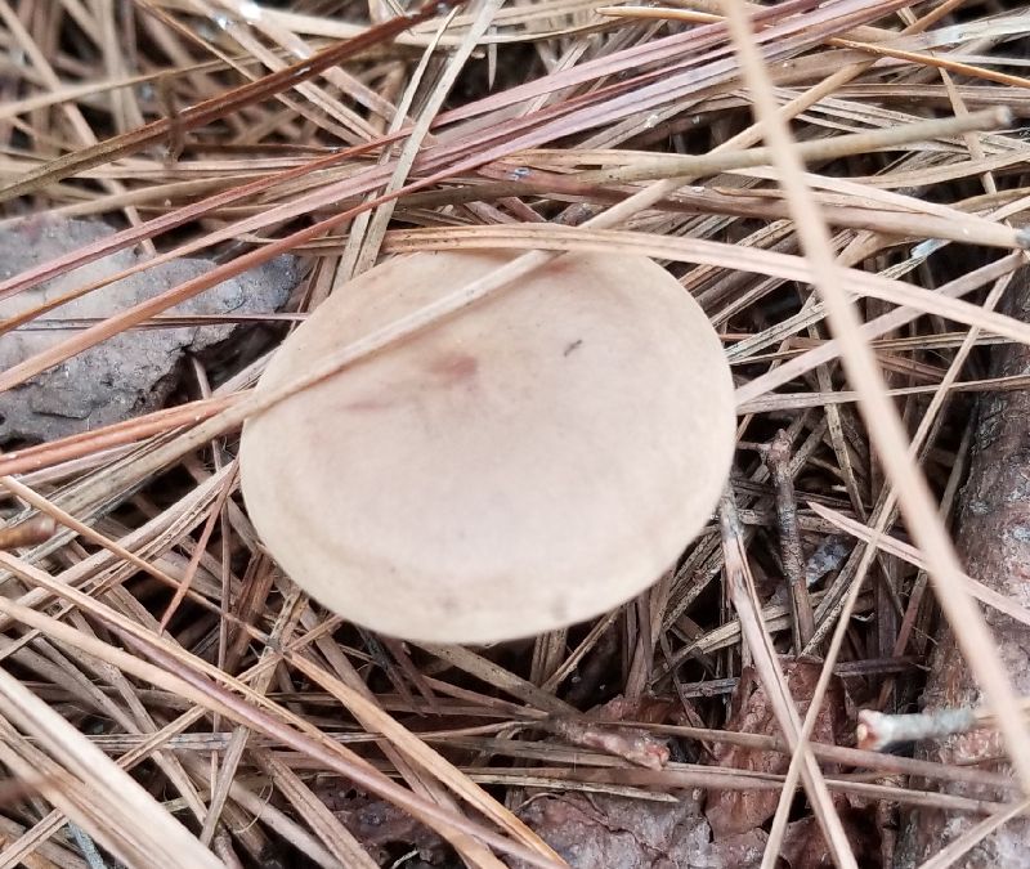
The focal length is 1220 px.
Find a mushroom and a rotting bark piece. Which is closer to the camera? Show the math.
Mushroom: at (495, 448), depth ≈ 11.2 cm
Rotting bark piece: at (774, 762), depth ≈ 13.7 cm
Comparison: 11.2 < 13.7
Answer: mushroom
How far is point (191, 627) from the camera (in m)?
0.152
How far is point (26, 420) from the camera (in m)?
0.154
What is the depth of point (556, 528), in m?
0.108
